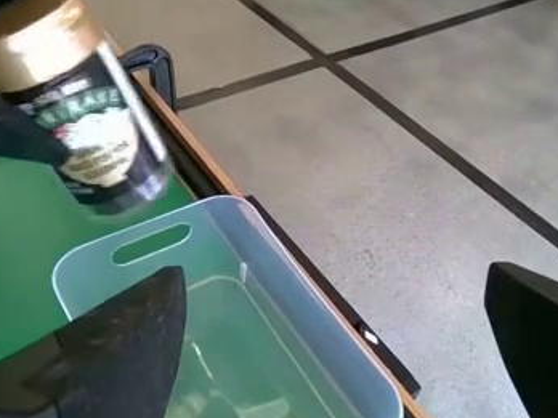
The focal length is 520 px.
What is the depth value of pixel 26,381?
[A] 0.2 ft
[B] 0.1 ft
[A] 0.2 ft
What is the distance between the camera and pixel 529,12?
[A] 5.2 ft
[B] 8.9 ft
[B] 8.9 ft
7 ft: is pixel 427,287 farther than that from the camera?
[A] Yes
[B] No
[B] No
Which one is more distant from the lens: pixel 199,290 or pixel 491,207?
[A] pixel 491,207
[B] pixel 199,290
[A] pixel 491,207
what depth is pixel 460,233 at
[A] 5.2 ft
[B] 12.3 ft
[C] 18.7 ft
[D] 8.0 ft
[A] 5.2 ft
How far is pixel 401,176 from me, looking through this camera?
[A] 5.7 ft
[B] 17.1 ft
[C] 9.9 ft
[A] 5.7 ft
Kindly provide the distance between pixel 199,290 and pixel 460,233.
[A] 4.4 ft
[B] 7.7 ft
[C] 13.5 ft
[A] 4.4 ft
